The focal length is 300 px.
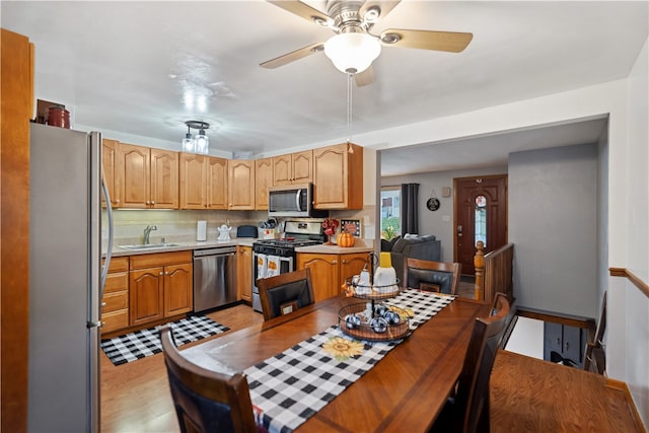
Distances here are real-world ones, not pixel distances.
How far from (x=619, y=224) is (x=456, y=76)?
63.4 inches

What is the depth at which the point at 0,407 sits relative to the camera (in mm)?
1165

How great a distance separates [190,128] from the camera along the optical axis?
3428 millimetres

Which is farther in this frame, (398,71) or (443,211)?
(443,211)

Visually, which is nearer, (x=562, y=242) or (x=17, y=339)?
(x=17, y=339)

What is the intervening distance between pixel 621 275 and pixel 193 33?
3256 millimetres

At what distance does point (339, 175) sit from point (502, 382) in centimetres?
246

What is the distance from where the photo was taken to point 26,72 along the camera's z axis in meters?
1.23

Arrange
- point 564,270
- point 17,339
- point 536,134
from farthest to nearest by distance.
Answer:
point 564,270, point 536,134, point 17,339

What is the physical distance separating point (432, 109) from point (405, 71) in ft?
2.82

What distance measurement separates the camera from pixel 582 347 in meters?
4.42

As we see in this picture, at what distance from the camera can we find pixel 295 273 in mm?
1804

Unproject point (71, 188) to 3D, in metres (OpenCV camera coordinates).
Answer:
(-1.17, -0.13, 1.39)

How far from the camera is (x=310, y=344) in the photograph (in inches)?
48.4

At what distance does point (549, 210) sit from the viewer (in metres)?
4.48

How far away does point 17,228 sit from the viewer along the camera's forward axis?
1.21 metres

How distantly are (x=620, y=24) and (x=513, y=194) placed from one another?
11.8ft

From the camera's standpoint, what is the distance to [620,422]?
6.20ft

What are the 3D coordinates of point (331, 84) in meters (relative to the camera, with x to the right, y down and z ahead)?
(0.05, -1.02, 2.31)

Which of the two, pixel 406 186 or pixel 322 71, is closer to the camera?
pixel 322 71

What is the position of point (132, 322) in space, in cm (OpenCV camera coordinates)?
(-203, 112, 316)

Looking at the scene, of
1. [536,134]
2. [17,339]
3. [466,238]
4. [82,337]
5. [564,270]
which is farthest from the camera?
[466,238]

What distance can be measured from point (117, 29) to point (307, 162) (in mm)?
2423
